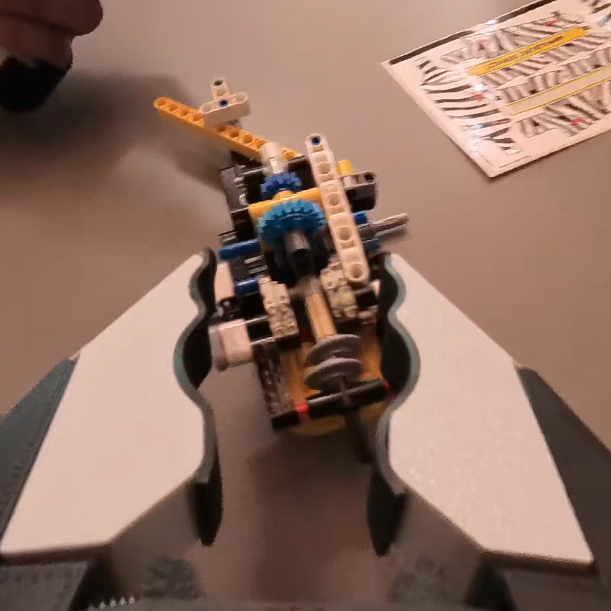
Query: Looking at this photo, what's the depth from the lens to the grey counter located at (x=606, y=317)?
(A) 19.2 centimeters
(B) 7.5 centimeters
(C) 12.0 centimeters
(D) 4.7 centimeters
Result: A
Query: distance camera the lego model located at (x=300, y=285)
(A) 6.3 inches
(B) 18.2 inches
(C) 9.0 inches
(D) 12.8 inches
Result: A
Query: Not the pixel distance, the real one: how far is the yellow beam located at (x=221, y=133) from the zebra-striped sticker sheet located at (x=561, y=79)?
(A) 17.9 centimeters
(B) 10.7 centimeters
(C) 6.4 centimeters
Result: A
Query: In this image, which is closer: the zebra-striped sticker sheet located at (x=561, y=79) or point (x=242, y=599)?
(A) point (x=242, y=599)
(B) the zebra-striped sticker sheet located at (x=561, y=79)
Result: A
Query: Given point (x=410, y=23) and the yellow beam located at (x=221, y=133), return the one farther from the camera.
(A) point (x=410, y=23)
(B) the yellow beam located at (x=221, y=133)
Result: A
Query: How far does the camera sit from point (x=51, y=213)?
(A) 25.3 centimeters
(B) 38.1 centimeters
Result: A
